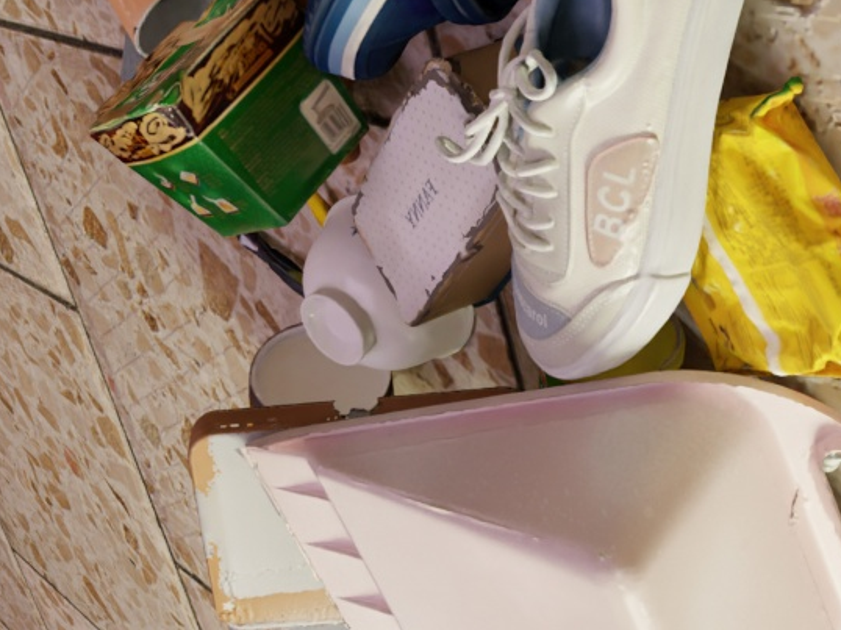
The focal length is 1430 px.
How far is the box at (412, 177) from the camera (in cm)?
75.4
